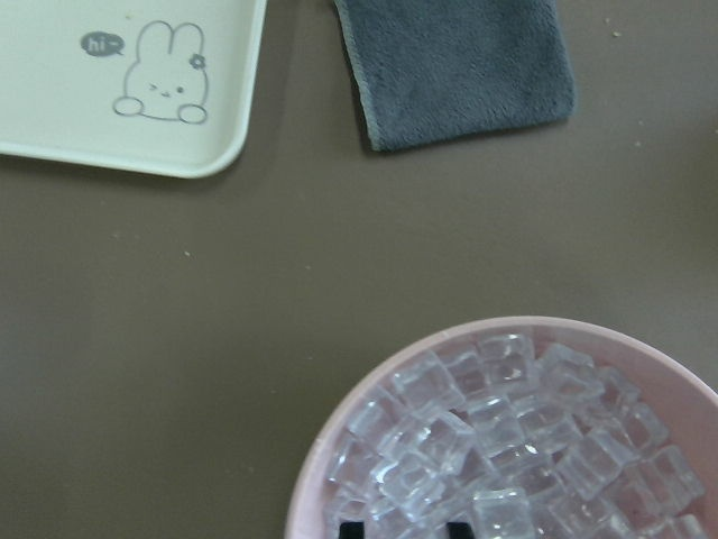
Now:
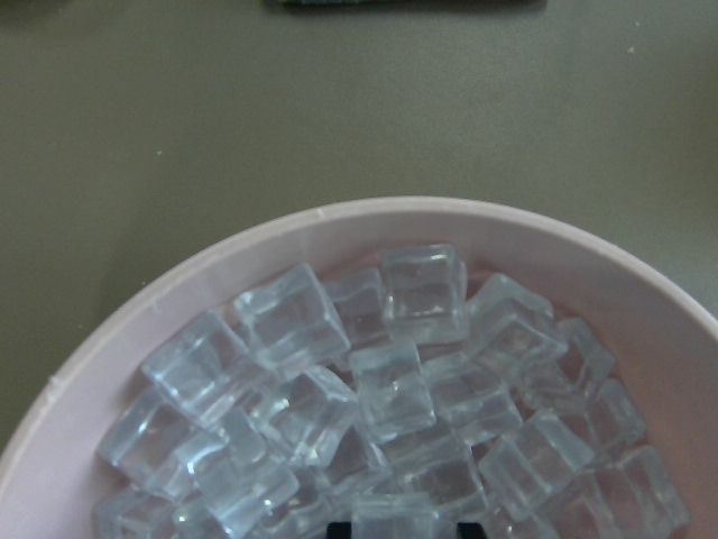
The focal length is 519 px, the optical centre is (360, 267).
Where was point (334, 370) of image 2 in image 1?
[454, 411]
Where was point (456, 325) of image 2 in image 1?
[530, 384]
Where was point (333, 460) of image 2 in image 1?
[462, 470]
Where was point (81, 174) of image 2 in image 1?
[258, 289]
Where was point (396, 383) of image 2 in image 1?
[496, 418]
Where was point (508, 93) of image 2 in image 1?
[547, 191]
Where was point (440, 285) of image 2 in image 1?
[517, 355]
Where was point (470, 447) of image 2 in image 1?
[550, 454]
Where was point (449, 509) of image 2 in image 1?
[541, 495]
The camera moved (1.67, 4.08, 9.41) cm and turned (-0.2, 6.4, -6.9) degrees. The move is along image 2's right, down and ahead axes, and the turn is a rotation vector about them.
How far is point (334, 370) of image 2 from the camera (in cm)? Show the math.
Same point in image 1: (454, 411)
Lens distortion: small
Without the rotation = (454, 411) rotated by (0.2, -6.4, 6.9) degrees = (378, 414)
Disparity in x = 378 - 334 = 44 px
Pixels from centre = 378 - 360 = 18 px
Depth = (focal length * move right - pixels from centre * move ahead) / disparity = (519 * 1.67 - 18 * 9.41) / 44 = (866.73 - 169.38) / 44 = 697.35 / 44 = 15.8 cm
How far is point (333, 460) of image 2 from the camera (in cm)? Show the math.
Same point in image 1: (462, 470)
Lens distortion: small
Without the rotation = (462, 470) rotated by (0.2, -6.4, 6.9) degrees = (378, 472)
Disparity in x = 378 - 333 = 45 px
Pixels from centre = 378 - 360 = 18 px
Depth = (focal length * move right - pixels from centre * move ahead) / disparity = (519 * 1.67 - 18 * 9.41) / 45 = (866.73 - 169.38) / 45 = 697.35 / 45 = 15.5 cm
